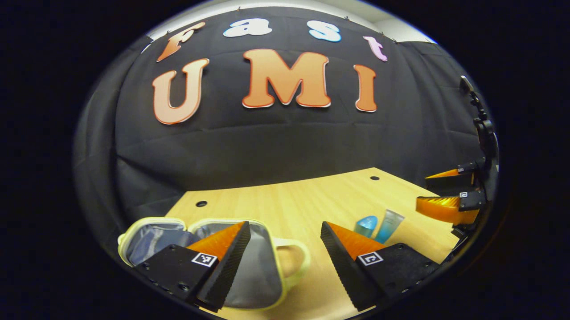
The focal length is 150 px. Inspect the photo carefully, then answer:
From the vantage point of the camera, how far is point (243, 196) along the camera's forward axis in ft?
1.986

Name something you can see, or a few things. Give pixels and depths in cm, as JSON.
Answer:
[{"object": "suitcase", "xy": [249, 262], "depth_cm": 24.3}]

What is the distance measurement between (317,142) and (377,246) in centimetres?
63.7

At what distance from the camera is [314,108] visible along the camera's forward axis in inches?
23.84

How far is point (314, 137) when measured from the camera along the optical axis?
0.662 m

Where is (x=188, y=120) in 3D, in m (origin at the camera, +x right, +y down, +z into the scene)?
(-0.409, -0.194, 0.483)

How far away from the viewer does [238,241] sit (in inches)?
3.92

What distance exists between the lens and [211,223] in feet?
1.077

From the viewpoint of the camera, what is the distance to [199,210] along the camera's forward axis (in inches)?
18.69

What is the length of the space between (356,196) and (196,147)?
737 millimetres

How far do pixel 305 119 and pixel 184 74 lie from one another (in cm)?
61.7

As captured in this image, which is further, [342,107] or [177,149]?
[342,107]

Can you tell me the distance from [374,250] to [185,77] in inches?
29.88

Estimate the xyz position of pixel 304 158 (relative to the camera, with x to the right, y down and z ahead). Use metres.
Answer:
(0.096, -0.010, 0.695)

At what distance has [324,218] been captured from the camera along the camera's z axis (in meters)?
0.431

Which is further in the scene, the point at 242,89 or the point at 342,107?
the point at 342,107

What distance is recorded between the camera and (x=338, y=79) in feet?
1.827
